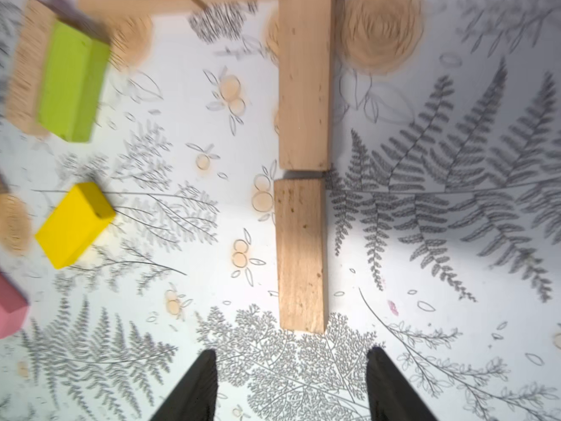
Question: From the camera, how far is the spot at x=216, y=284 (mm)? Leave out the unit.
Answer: 182

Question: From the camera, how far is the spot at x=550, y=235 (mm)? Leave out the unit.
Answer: 123

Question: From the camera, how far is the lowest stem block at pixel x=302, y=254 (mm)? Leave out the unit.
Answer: 145

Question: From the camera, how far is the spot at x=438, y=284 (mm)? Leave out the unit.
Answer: 141

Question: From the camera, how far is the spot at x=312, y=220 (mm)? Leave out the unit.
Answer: 141

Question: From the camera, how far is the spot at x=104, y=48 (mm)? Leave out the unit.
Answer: 172

